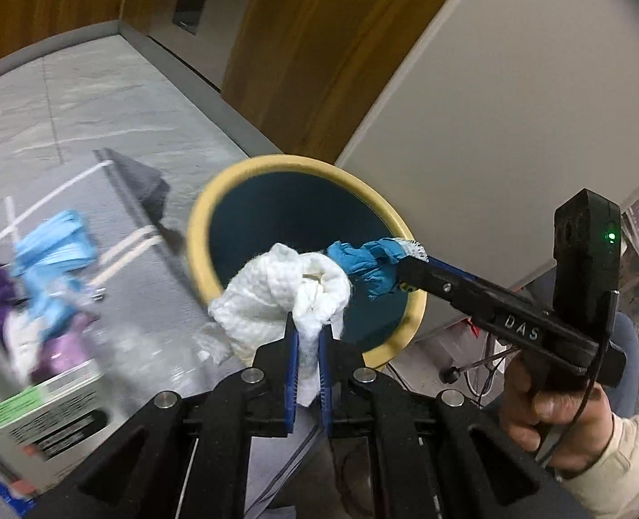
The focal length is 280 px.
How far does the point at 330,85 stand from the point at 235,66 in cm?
28.3

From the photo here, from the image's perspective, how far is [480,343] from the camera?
59.8cm

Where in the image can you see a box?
(27, 430)

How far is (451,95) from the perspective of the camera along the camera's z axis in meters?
0.249

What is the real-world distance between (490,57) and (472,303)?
266mm

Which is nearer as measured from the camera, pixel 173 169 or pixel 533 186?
pixel 533 186

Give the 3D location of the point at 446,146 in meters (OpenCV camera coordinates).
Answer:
(0.152, -0.132, 0.287)

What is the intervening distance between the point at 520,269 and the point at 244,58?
0.680m

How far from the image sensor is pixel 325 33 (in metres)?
0.378

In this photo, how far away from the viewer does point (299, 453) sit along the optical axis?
193 millimetres

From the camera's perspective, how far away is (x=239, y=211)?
31.2cm

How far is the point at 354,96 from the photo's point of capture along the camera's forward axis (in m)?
0.425

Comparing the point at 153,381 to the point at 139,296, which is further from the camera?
the point at 139,296

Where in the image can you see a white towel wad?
(285, 294)

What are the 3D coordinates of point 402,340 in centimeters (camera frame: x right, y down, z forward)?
(8.0, 7.7, 25.0)

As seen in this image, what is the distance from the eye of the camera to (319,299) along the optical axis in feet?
0.418

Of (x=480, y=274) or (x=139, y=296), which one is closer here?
(x=139, y=296)

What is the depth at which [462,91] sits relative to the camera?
0.239m

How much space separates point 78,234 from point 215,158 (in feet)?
1.695
